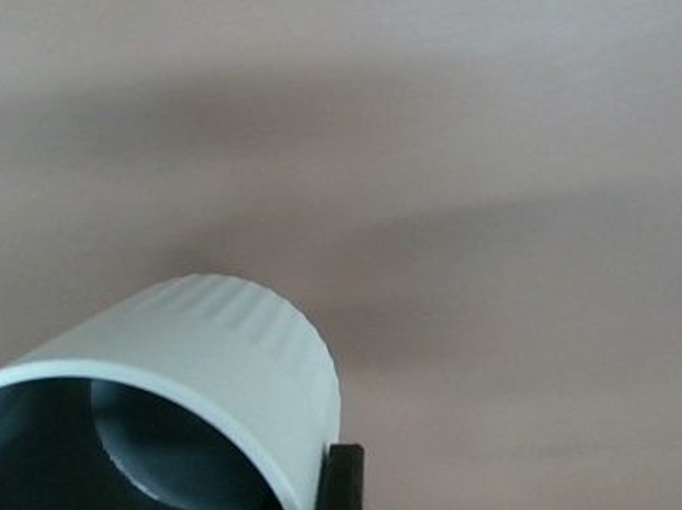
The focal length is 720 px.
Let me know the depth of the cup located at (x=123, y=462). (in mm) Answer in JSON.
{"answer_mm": 211}
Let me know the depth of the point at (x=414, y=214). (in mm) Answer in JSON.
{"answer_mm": 279}
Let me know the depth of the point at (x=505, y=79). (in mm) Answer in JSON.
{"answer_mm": 261}
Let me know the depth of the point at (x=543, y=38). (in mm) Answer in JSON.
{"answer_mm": 256}
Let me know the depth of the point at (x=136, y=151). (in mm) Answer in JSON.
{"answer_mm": 281}
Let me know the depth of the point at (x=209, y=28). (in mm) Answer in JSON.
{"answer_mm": 265}
